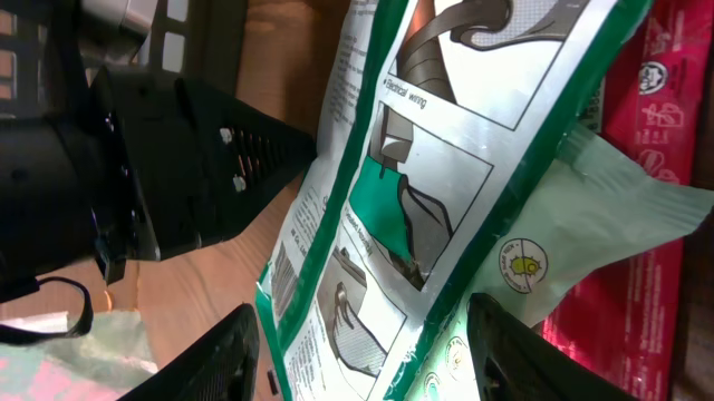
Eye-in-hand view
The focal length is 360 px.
If y coordinates were measured upward from the bottom edge of the photo, which of the teal packet @ (600, 213) or the barcode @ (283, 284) would have the larger y?
=> The teal packet.
Which would a lidar pulse from the camera bounce back from later: the barcode or the red packet @ (610, 323)?
=> The barcode.
To touch the barcode and then the teal packet @ (600, 213), should the gripper travel to the right or left?
=> Right.
Moving a pointer rightward across the image, is the red packet @ (610, 323) reached after the barcode?
=> Yes.
Suppose two grippers wait at opposite side edges of the image. Which one, right or left, has the longer reach to the red packet @ (610, 323)?
=> Left.
If both were the same real size, which would look smaller in the photo: the barcode or the teal packet @ (600, 213)?
=> The barcode.
